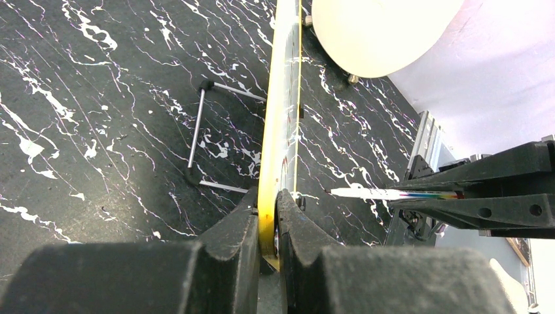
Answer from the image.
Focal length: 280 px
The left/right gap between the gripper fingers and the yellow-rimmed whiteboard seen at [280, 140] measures 0.6 centimeters right.
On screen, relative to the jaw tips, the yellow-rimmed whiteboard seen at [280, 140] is higher.
